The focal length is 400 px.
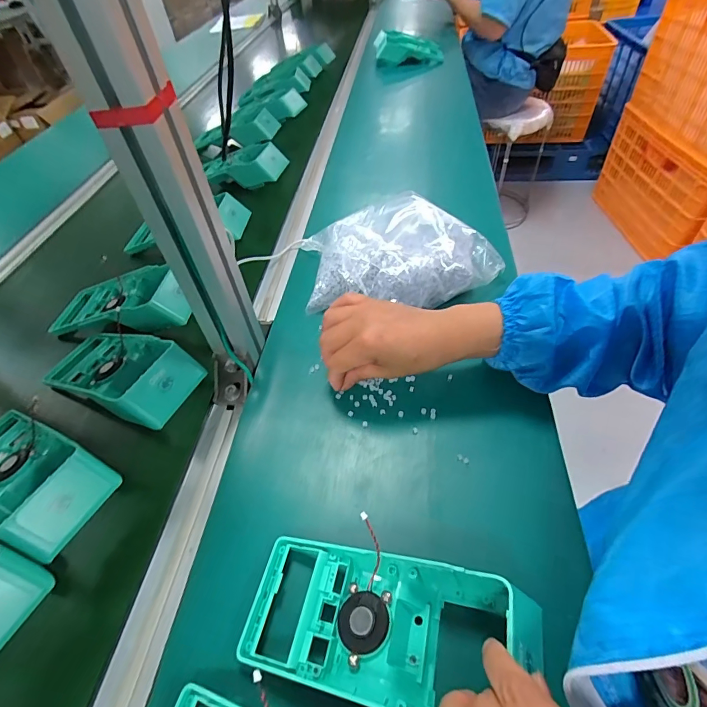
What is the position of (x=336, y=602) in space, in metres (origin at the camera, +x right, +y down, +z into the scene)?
(-0.011, 0.170, 0.274)

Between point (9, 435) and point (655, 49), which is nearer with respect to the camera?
point (9, 435)

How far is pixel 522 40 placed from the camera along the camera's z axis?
4.466 feet

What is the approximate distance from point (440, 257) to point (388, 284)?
0.070 m

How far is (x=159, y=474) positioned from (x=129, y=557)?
7.2cm

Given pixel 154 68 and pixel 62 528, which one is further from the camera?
pixel 62 528

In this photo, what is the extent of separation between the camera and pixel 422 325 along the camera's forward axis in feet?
1.142

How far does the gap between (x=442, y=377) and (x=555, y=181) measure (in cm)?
216.4

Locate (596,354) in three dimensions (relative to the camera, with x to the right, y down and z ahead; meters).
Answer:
(0.206, 0.001, 0.338)

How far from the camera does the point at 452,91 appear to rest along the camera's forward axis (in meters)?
1.086

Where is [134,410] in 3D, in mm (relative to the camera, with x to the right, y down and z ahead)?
(-204, 53, 373)

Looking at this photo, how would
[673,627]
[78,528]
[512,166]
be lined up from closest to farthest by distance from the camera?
[673,627]
[78,528]
[512,166]

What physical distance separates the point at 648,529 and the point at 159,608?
32.6cm

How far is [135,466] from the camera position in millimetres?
385

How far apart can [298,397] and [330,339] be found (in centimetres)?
7.3

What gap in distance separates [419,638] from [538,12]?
1769mm

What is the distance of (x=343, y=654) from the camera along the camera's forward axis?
0.259 meters

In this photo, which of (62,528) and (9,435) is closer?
(62,528)

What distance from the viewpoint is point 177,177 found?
27.9 cm

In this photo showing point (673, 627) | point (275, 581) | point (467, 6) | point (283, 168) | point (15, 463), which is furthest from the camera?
point (467, 6)

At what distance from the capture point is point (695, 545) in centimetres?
17.2

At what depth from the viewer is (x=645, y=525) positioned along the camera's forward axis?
7.28 inches

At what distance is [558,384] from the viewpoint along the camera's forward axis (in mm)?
367
